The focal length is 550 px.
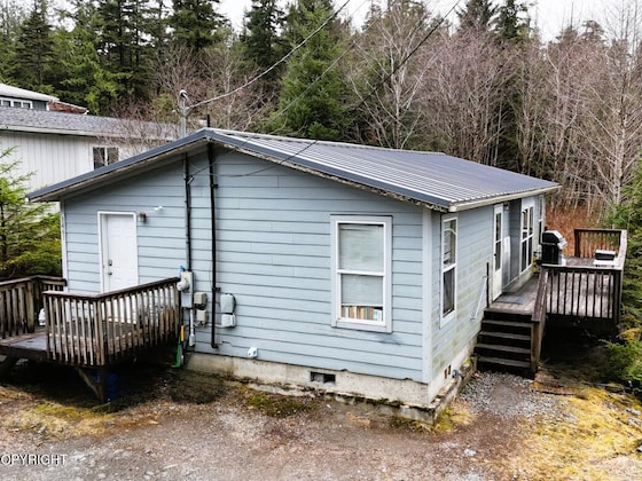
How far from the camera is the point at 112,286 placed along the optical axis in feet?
29.1

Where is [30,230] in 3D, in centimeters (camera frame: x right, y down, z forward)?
(-632, -21, 1196)

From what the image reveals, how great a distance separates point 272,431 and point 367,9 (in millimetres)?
25209

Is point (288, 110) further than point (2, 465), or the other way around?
point (288, 110)

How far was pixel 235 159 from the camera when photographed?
25.7ft

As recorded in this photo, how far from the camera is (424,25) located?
79.1 feet

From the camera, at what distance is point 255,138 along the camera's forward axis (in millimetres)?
8065

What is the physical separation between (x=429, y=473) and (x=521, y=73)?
22.7m

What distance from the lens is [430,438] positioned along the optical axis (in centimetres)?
654

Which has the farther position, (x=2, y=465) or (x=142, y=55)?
(x=142, y=55)

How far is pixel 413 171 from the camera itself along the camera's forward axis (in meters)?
8.87

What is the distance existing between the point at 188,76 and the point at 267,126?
4.38 meters

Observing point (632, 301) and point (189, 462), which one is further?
point (632, 301)

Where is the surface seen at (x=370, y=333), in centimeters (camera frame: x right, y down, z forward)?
(64, 121, 715)

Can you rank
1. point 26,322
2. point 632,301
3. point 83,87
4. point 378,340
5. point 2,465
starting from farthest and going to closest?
point 83,87, point 632,301, point 26,322, point 378,340, point 2,465

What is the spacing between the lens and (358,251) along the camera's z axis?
7.19 metres

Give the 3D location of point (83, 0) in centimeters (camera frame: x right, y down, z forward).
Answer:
(-1459, -1473, 3373)

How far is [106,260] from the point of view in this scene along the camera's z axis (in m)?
8.88

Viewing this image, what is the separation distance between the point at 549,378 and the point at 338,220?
4.58 m

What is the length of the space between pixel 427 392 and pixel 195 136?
14.9 ft

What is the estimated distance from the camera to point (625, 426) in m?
7.28

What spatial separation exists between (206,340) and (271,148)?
3.03m

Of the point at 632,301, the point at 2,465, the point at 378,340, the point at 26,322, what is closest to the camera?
the point at 2,465
